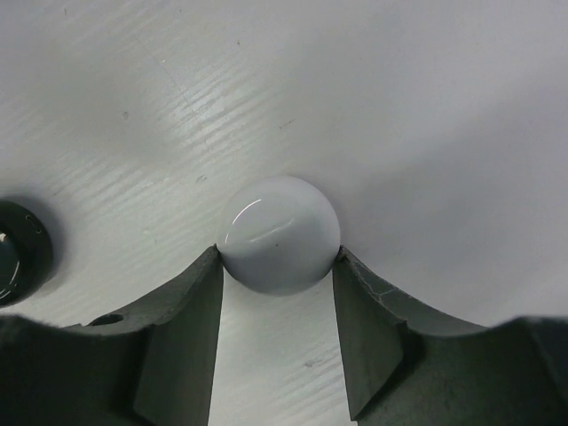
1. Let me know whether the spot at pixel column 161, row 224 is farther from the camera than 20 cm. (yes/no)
no
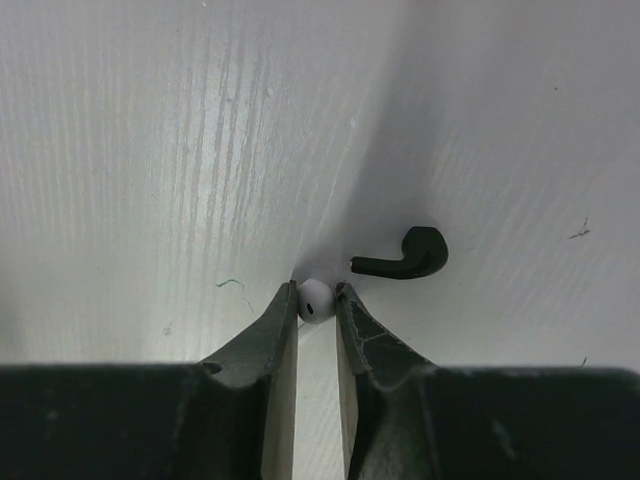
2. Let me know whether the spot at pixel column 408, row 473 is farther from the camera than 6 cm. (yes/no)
no
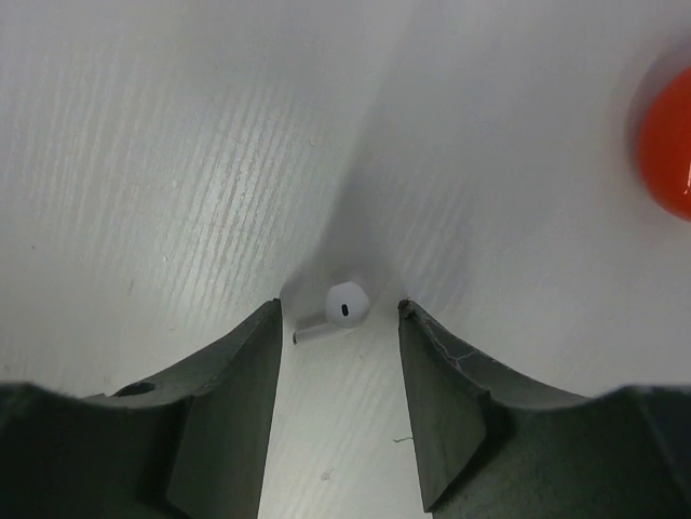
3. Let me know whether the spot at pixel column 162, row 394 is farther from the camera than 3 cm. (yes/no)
yes
